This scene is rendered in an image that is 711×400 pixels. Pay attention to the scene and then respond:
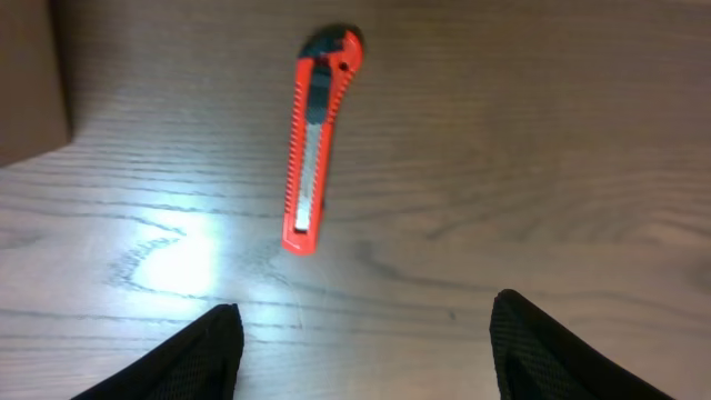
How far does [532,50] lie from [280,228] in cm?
20.8

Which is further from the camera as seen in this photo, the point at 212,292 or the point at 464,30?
the point at 212,292

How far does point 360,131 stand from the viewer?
23.8cm

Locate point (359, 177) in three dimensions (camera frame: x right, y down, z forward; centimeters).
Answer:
(0.5, -1.5, 24.8)

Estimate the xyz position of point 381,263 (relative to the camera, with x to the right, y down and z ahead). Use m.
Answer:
(0.022, 0.050, 0.274)

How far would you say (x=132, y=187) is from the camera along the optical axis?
229mm

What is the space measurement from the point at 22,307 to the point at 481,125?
34.1cm

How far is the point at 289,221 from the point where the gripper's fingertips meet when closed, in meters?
0.16

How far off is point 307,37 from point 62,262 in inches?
8.64

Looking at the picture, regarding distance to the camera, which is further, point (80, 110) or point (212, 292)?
point (212, 292)

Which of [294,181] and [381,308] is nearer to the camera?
[294,181]

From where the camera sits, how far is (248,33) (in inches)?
8.26

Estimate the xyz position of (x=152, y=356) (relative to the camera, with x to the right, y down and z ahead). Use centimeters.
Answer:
(-3.6, 2.8, 6.4)

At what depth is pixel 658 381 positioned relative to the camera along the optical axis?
1.209 feet

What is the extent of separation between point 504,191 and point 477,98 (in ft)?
0.24

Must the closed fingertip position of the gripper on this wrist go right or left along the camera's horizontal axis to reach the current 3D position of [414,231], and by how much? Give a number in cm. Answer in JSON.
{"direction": "right", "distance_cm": 4.7}

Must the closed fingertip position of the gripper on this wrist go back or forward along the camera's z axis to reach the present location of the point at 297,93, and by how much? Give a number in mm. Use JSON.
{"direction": "forward", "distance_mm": 122}

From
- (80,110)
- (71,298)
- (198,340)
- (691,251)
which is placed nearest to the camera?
(198,340)

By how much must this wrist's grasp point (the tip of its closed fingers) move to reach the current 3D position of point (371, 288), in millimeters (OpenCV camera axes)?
(15, 35, 186)

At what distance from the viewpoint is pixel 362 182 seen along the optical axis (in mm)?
250

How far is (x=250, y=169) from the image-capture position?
236 mm

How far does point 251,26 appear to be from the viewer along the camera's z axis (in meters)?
0.21

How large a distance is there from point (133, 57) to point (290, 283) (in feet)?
0.58

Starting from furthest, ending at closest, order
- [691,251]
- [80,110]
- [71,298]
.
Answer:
1. [691,251]
2. [71,298]
3. [80,110]

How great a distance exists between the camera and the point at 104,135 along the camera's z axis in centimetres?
21.7

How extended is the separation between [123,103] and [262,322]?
178mm

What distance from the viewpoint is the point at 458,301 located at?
0.976 ft
